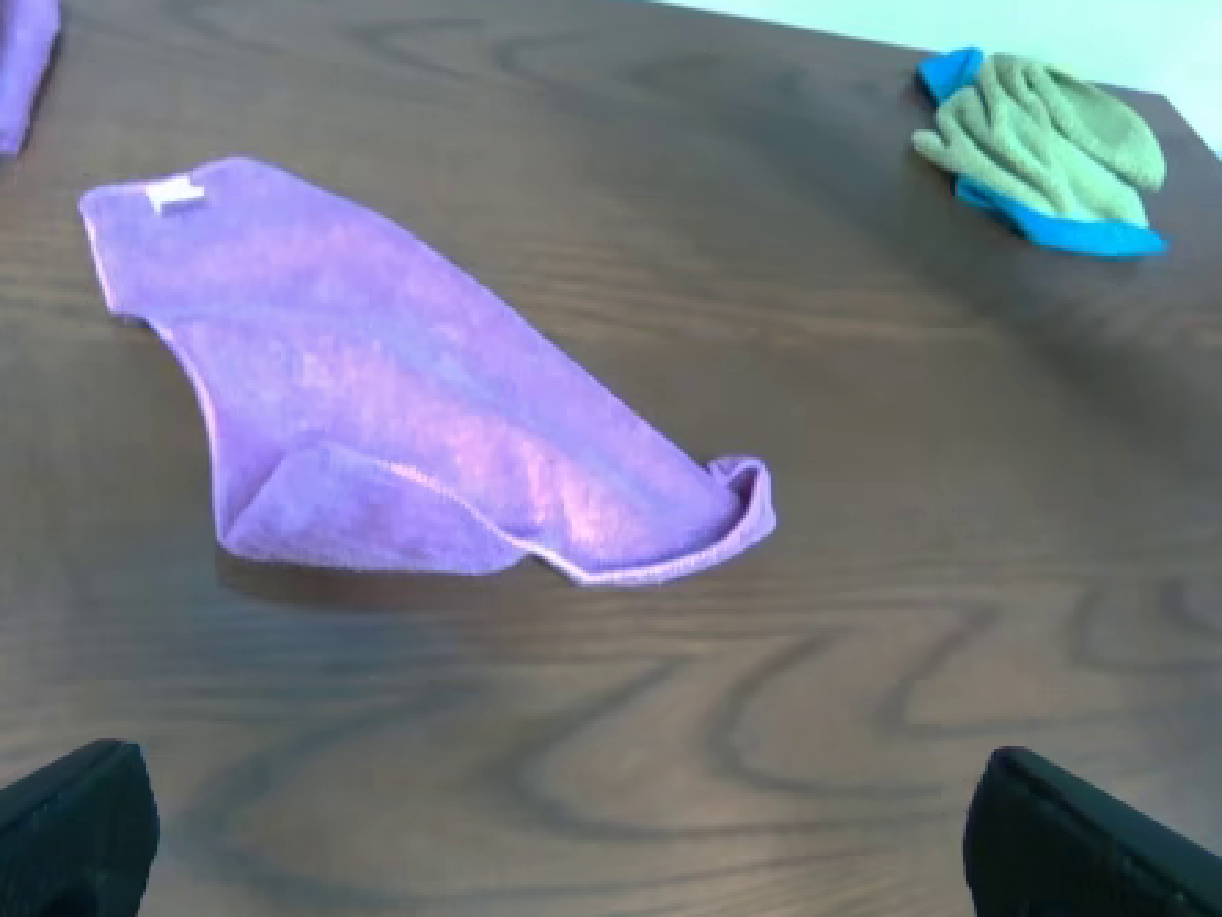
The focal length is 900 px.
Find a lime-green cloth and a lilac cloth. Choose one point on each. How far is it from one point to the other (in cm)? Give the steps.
Lime-green cloth: pixel (1036, 136), depth ≈ 68.7 cm
Lilac cloth: pixel (425, 447), depth ≈ 38.8 cm
Offset in the image plane ≈ 49.7 cm
Depth offset = 68.7 - 38.8 = 29.9 cm
Total distance = sqrt(offset in the image plane^2 + depth offset^2) = sqrt(49.7^2 + 29.9^2) = 58.0 cm
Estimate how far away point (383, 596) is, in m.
0.37
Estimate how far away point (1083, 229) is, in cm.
69.2
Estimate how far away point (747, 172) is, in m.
0.62
